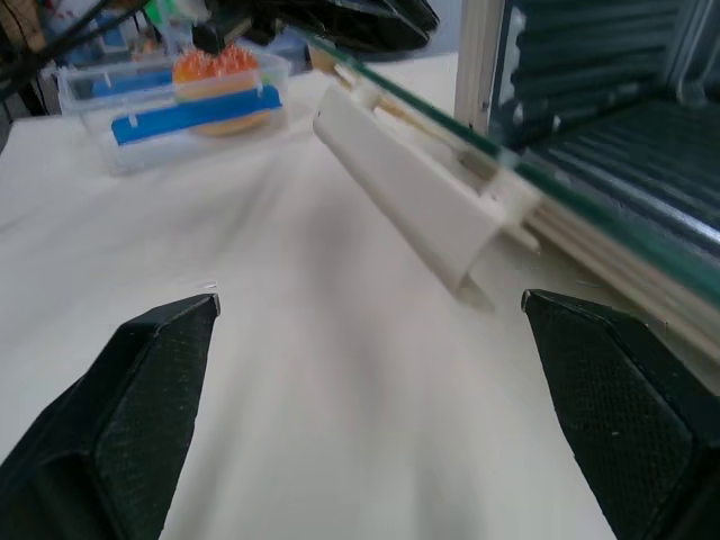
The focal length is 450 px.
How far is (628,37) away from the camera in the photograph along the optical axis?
29.9 cm

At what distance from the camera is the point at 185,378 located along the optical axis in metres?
0.08

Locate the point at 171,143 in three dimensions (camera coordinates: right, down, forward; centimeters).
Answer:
(-17.4, -12.0, 42.1)

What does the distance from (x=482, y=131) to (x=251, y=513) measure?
25.1 cm

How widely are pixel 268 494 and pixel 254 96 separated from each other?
34.4 centimetres

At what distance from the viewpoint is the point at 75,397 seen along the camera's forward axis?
0.06m

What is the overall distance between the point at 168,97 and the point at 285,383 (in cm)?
29.0

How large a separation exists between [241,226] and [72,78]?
298 millimetres

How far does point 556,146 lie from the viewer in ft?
0.96

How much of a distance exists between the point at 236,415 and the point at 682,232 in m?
0.22

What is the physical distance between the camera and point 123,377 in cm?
6.4

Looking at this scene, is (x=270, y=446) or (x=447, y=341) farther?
(x=447, y=341)

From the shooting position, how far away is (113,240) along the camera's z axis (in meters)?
0.30

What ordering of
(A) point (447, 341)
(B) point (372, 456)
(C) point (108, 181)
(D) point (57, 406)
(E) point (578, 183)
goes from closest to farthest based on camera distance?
1. (D) point (57, 406)
2. (B) point (372, 456)
3. (A) point (447, 341)
4. (E) point (578, 183)
5. (C) point (108, 181)

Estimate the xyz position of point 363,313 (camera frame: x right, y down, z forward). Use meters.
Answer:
(0.005, 0.022, 0.225)

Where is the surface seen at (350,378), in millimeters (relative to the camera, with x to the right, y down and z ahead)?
(-2, 48, 194)

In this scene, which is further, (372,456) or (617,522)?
(372,456)

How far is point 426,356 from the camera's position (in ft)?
0.66

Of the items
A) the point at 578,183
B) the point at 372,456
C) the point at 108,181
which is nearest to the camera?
the point at 372,456

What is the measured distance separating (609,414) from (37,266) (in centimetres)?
32.5

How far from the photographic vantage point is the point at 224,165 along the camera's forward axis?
14.96 inches

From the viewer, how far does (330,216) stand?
0.990ft

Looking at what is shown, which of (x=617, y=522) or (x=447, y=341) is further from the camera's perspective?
(x=447, y=341)
